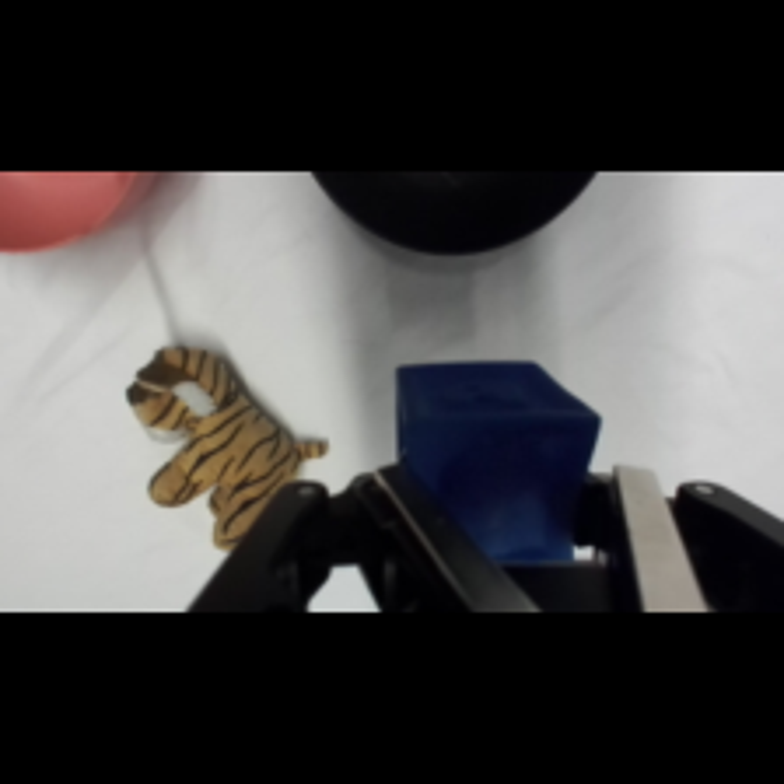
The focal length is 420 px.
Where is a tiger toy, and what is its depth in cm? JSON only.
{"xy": [236, 449], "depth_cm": 27.5}
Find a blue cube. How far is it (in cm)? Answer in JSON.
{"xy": [505, 449], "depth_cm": 11.8}
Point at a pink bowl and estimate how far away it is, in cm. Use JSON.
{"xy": [40, 211], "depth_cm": 25.8}
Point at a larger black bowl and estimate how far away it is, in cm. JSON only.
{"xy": [446, 215], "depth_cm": 25.6}
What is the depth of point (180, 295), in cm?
29.2
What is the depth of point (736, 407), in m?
0.317
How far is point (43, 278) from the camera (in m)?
0.288
